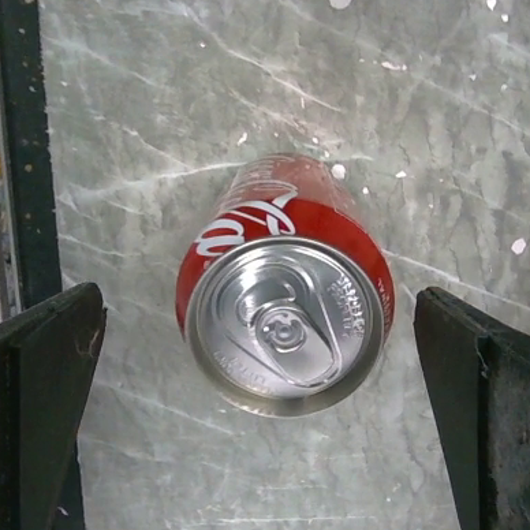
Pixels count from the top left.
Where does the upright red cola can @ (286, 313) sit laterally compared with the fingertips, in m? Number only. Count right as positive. +0.005
